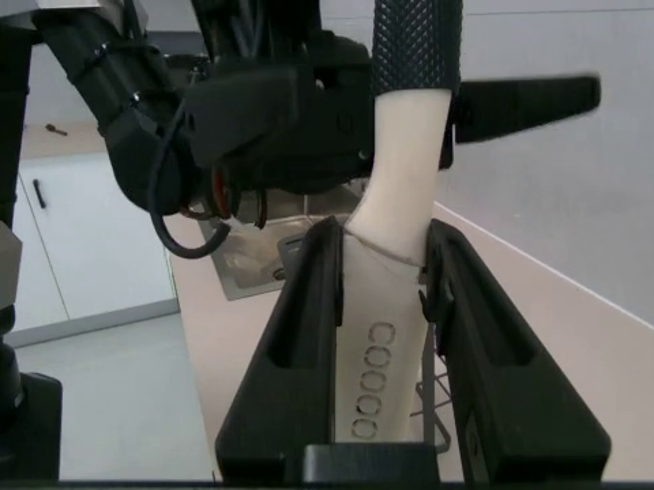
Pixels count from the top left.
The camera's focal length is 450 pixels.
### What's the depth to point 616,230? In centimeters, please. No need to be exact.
64 centimeters

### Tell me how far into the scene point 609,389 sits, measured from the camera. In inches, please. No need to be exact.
17 inches

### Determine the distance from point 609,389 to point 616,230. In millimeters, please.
298 millimeters

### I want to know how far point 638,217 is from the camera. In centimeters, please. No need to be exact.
61 centimeters

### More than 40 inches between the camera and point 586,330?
no

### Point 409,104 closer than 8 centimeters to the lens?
no

